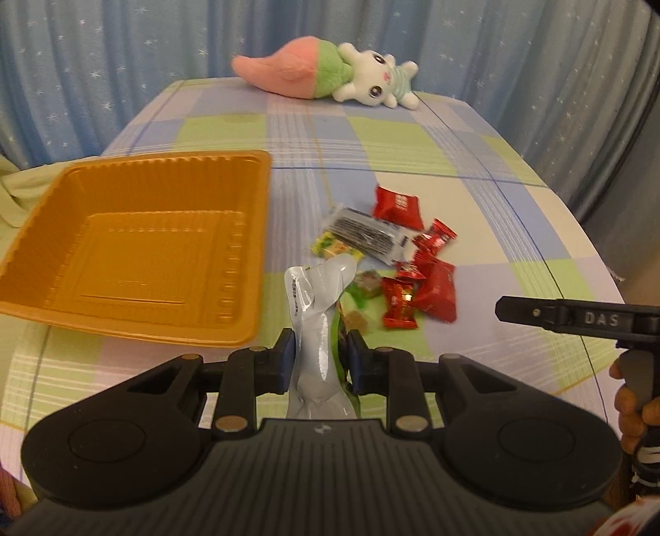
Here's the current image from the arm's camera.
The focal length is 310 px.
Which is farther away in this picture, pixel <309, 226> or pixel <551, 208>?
pixel <551, 208>
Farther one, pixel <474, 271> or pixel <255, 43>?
pixel <255, 43>
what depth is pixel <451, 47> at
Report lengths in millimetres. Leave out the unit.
638
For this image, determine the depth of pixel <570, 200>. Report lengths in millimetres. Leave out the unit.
1057
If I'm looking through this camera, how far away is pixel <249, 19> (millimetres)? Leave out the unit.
583
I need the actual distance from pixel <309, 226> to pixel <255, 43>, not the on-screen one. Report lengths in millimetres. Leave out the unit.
637
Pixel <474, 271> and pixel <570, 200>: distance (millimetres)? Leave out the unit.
1266
